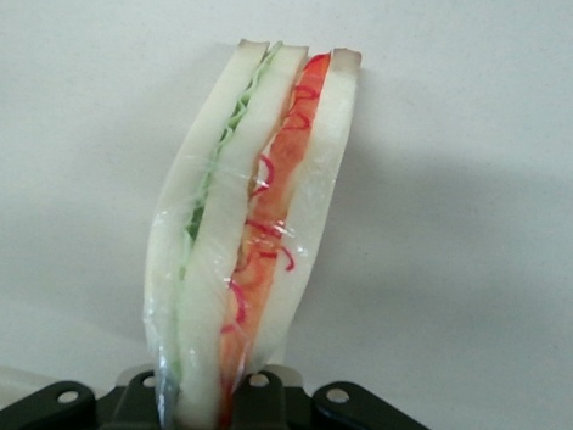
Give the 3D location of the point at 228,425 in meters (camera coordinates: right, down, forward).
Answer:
(-0.014, 0.050, 0.113)

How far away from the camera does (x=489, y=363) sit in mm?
238

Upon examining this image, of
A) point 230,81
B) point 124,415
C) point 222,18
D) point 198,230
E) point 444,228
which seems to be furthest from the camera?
point 444,228

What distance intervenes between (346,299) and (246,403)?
4.89 inches

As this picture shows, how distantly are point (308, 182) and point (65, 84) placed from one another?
0.13 metres

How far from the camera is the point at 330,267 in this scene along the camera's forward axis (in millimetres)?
223

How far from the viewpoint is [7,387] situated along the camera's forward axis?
24.7cm

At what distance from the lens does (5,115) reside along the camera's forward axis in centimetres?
20.4

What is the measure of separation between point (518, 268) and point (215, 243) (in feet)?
0.52

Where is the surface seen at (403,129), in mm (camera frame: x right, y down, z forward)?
(49, -36, 203)

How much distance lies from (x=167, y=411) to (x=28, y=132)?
0.16m

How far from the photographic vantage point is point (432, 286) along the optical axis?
226 mm

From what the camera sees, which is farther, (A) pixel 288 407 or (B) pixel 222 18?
(B) pixel 222 18

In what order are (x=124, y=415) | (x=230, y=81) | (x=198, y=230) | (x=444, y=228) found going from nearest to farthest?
(x=124, y=415), (x=198, y=230), (x=230, y=81), (x=444, y=228)

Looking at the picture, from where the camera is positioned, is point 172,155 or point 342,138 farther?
point 172,155

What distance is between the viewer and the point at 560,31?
0.626ft

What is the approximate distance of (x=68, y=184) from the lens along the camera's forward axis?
0.21 metres

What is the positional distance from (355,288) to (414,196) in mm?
51

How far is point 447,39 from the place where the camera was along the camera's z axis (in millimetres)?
192

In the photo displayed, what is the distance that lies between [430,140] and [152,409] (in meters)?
0.15

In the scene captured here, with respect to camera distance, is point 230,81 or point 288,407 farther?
point 230,81

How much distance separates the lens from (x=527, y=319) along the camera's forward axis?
0.23 metres

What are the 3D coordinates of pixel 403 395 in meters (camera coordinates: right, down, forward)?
(0.058, 0.090, 0.245)
